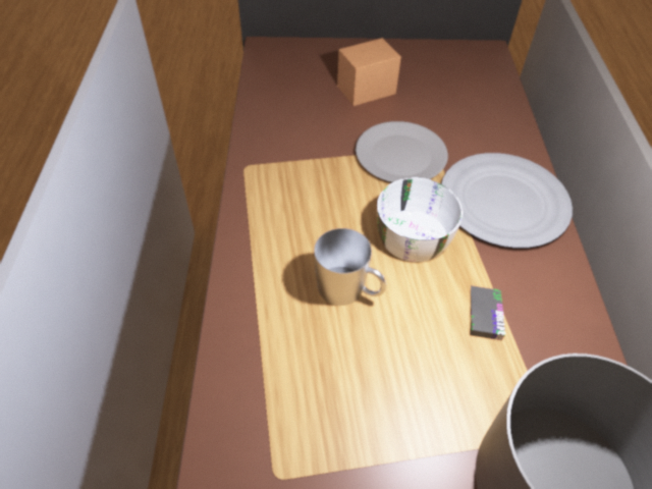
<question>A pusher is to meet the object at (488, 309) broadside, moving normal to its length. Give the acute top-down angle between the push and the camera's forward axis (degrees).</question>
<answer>about 80°</answer>
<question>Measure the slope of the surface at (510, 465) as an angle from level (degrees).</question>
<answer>about 90°</answer>
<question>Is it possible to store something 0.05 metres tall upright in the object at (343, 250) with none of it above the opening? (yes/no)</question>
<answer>yes</answer>
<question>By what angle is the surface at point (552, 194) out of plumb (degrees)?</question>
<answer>about 78°</answer>
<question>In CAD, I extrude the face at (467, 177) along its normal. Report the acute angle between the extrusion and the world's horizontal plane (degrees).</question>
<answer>about 74°</answer>
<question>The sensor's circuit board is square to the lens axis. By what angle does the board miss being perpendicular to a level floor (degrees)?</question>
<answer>about 51°</answer>
